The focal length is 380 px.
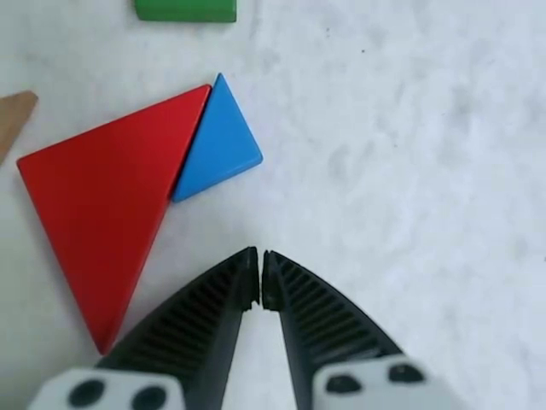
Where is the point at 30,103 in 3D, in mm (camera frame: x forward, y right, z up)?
(179, -117, 47)

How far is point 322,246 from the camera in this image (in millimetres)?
195

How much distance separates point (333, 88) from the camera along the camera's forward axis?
0.664 feet

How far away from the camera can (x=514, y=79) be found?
214mm

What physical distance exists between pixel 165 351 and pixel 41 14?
0.614 ft

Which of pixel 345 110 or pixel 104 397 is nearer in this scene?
pixel 104 397

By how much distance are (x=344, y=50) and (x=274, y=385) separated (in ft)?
0.572

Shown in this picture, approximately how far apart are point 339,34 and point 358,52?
0.014 meters

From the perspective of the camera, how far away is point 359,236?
0.198 m

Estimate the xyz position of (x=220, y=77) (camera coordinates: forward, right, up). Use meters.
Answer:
(0.185, -0.030, 0.062)

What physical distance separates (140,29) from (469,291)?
0.706 feet

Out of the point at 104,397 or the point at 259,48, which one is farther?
the point at 259,48

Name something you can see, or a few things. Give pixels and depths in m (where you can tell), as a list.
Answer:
- tan triangle (10, 120): 0.173 m
- small light blue triangle (219, 143): 0.180 m
- green square (186, 9)

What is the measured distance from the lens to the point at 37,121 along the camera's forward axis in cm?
18.6

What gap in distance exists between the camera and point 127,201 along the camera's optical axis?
17.0 centimetres

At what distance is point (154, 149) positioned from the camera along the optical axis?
174 mm

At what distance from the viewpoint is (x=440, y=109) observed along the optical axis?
8.17 inches
